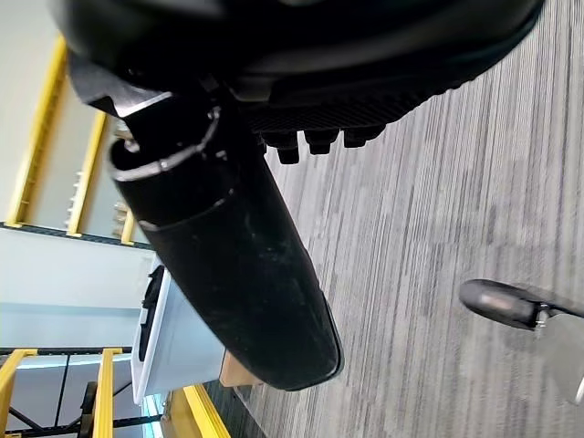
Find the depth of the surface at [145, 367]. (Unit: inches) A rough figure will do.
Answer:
Relative to the camera, the surface at [145, 367] sits at a depth of 37 inches.
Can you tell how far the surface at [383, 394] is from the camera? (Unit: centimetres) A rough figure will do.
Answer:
The distance from the camera to the surface at [383, 394] is 71 centimetres.
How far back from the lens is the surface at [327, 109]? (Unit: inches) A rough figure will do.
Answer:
In this image, the depth of the surface at [327, 109] is roughly 3 inches.
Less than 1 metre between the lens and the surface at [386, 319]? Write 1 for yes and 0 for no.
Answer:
1
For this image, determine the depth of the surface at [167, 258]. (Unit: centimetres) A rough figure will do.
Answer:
The surface at [167, 258] is at a depth of 6 centimetres.
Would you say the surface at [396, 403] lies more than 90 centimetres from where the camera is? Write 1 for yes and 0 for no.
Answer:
0
